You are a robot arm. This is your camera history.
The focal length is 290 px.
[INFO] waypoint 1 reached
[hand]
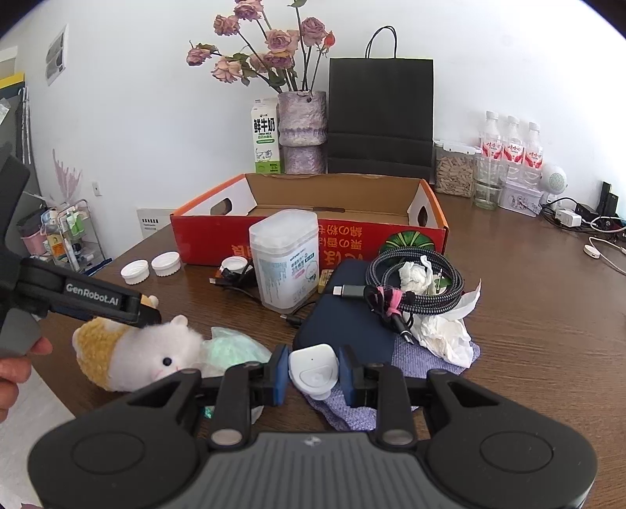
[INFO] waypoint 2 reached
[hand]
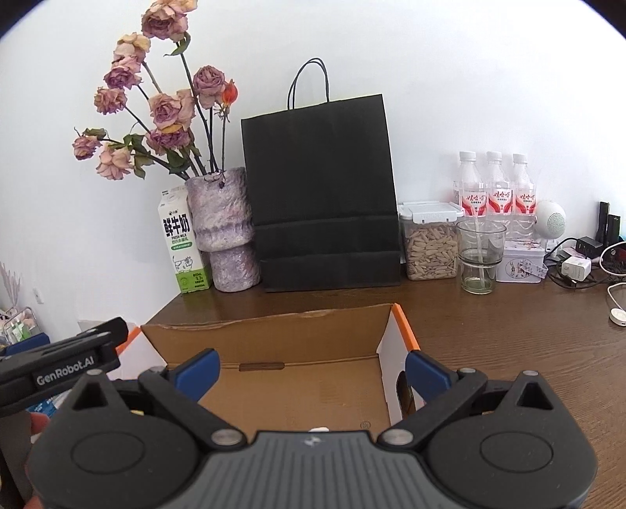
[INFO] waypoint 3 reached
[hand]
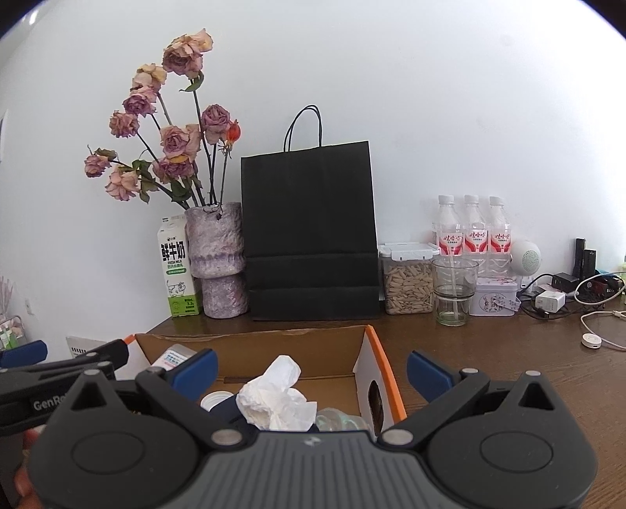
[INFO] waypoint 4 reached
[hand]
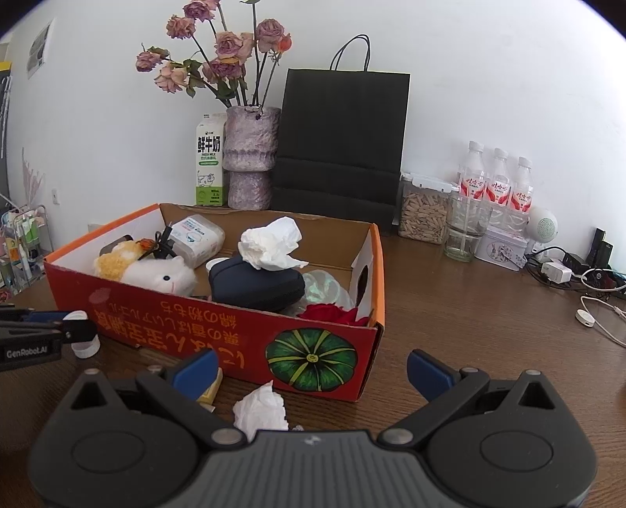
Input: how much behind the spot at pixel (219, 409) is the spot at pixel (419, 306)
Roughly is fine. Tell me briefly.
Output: 15 cm behind.
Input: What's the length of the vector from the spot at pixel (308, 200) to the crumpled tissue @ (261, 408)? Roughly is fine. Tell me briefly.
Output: Roughly 49 cm.
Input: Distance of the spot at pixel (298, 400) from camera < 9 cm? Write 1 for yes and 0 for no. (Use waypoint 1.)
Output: 0
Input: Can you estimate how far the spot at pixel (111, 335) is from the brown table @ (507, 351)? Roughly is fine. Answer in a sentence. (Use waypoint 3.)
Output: The distance is about 114 cm.
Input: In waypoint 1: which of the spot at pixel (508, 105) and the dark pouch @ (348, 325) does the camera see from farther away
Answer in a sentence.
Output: The spot at pixel (508, 105) is further away.
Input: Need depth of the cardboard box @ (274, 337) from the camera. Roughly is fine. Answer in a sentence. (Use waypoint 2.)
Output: I'd estimate 33 cm.
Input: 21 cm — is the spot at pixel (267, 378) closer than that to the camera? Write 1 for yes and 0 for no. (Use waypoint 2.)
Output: 0
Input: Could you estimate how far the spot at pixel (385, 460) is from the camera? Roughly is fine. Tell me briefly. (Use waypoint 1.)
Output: About 5 cm.
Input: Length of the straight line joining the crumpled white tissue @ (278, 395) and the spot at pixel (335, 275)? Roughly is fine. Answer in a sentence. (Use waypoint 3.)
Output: My estimate is 36 cm.
